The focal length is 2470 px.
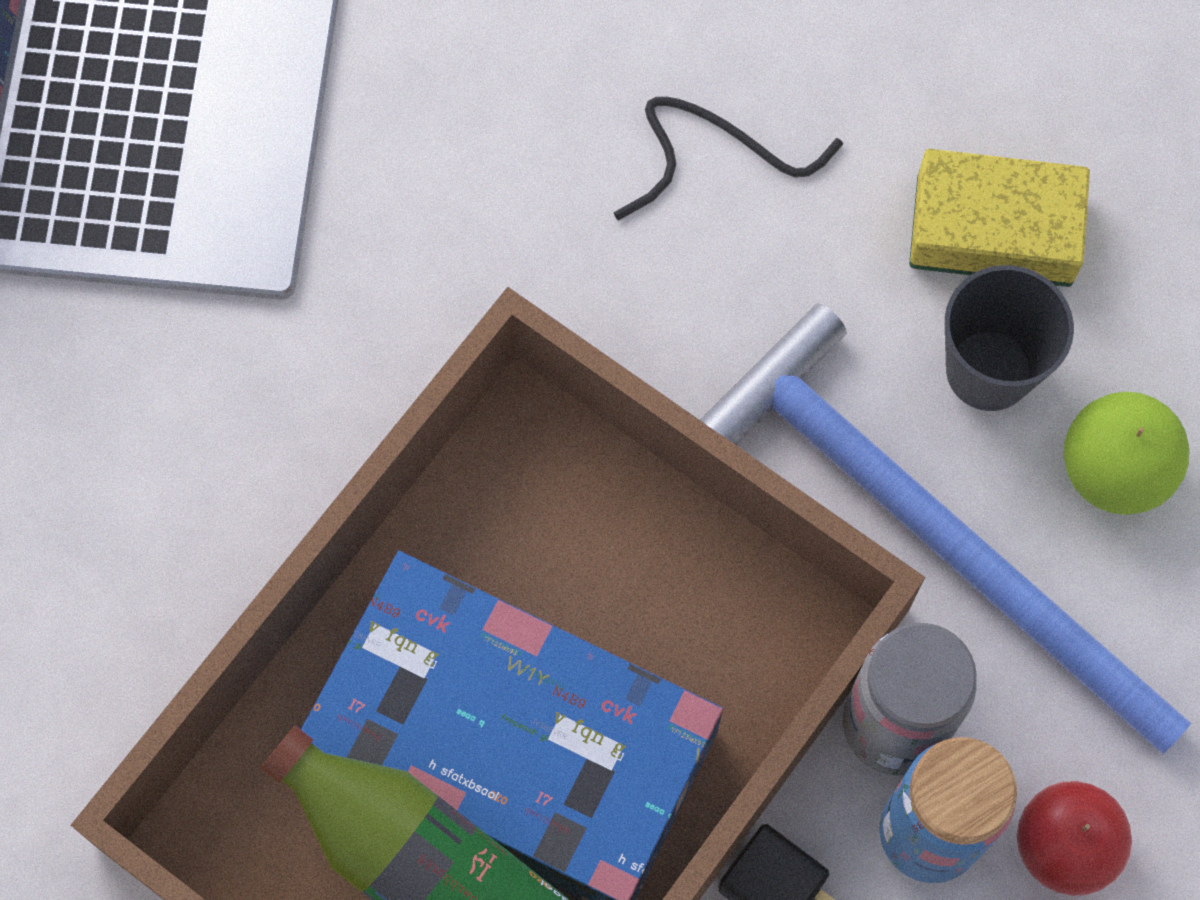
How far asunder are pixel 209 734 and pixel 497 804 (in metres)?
0.190

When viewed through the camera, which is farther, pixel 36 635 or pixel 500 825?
pixel 36 635

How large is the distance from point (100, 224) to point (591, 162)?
0.312m

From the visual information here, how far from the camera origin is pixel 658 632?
58.04 inches

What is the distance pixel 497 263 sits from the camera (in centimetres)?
155.2

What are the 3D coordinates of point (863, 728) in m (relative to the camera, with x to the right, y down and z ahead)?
(0.148, 0.157, 1.389)

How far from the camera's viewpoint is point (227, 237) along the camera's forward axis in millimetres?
1544

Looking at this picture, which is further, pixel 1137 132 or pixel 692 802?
pixel 1137 132

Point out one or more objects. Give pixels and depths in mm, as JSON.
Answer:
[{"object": "sponge", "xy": [999, 215], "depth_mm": 1522}, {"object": "cup", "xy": [1004, 335], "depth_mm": 1533}]

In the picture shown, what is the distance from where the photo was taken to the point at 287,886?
1.426 metres

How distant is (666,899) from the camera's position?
4.439 feet

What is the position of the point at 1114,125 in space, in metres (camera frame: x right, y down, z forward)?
(0.330, -0.208, 1.584)

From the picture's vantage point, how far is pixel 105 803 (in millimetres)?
1368

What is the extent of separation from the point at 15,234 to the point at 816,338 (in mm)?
503

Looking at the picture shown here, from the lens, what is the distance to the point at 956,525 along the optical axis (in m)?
1.474

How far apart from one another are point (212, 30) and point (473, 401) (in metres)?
0.307

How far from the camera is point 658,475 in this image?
4.938ft
